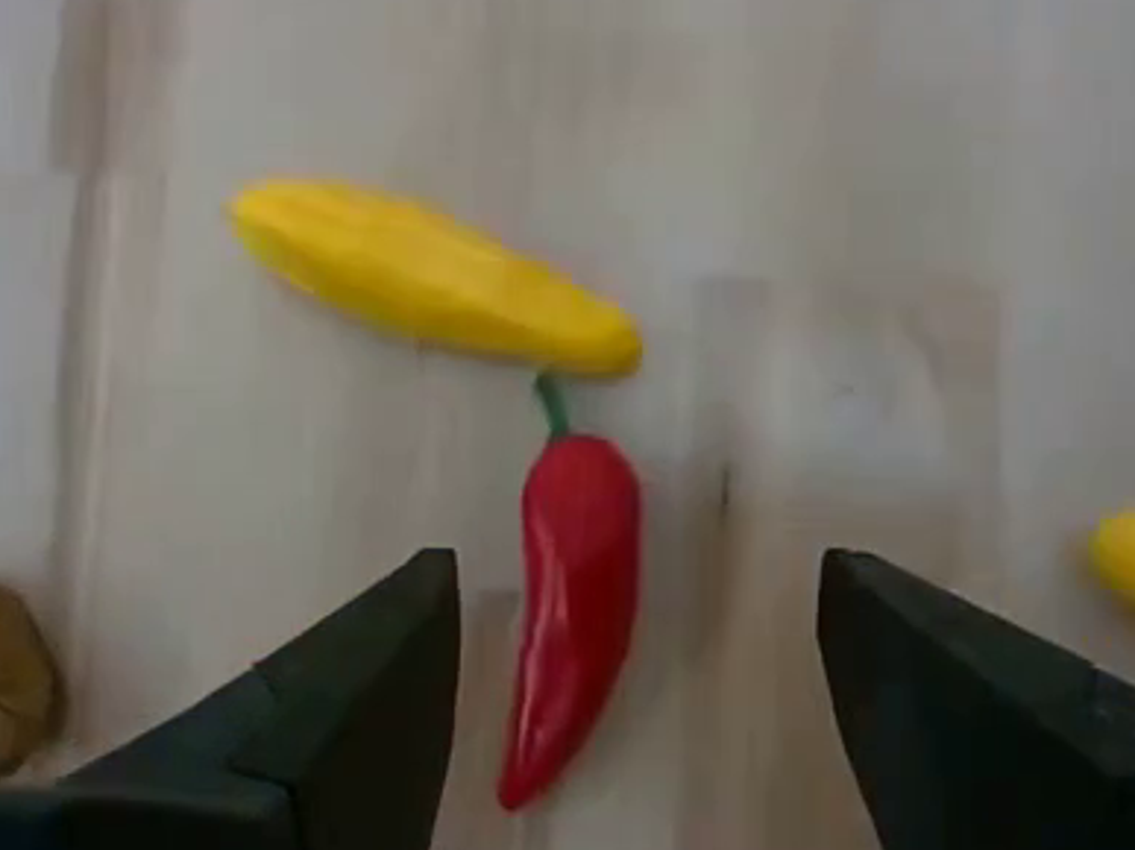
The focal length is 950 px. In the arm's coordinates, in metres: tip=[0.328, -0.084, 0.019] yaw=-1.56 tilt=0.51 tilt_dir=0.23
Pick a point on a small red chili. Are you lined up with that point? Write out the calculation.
Small red chili: at (585, 488)
Where the gripper would land: (650, 584)
Error right in the image ~ -0.009 m
Error up in the image ~ 0.013 m
Image right, in the arm's axes = (cos(yaw), sin(yaw)) = (cos(-1.56), sin(-1.56)) = (0.011, -1.000)
Image up, in the arm's axes = (-sin(yaw), cos(yaw)) = (1.000, 0.011)
Move = error right * image right + error up * image up = -0.009 * (0.011, -1.000) + 0.013 * (1.000, 0.011) = (0.013, 0.009) m
Goal = tip + move = (0.328, -0.084) + (0.013, 0.009) = (0.341, -0.075) m
Length of the move = sqrt(0.013**2 + 0.009**2) = 0.016 m
Lined up (within 0.02 m)? 0.016 < 0.02, so yes
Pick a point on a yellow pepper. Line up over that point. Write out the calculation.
Yellow pepper: at (356, 241)
Where the gripper would land: (650, 584)
Error right in the image ~ -0.039 m
Error up in the image ~ 0.047 m
Image right, in the arm's axes = (cos(yaw), sin(yaw)) = (cos(-1.56), sin(-1.56)) = (0.011, -1.000)
Image up, in the arm's axes = (-sin(yaw), cos(yaw)) = (1.000, 0.011)
Move = error right * image right + error up * image up = -0.039 * (0.011, -1.000) + 0.047 * (1.000, 0.011) = (0.047, 0.040) m
Goal = tip + move = (0.328, -0.084) + (0.047, 0.040) = (0.375, -0.044) m
Length of the move = sqrt(0.047**2 + 0.040**2) = 0.062 m
Lined up already (within 0.02 m)? 0.062 >= 0.02, so no
